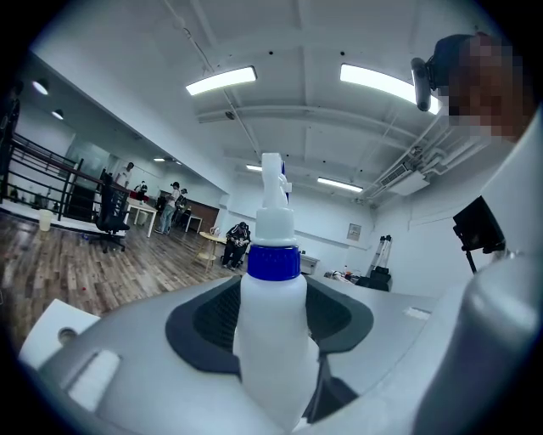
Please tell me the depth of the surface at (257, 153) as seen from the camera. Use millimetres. about 3308 millimetres
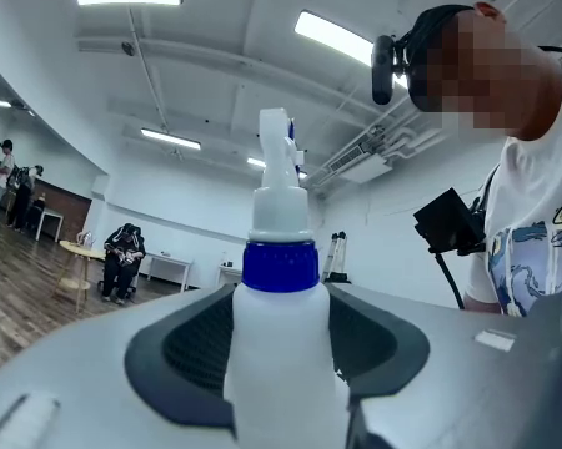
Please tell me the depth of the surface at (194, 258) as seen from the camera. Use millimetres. about 4074 millimetres
